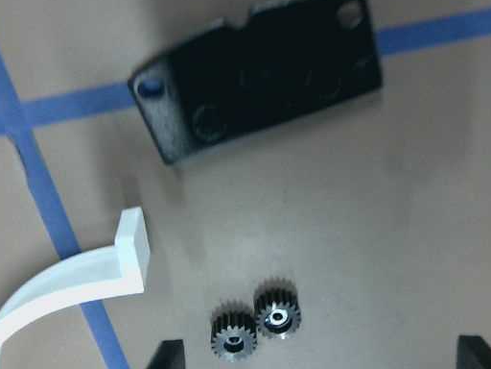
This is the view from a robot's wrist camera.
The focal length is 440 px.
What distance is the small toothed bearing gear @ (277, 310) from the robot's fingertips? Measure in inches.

About 1.8in.

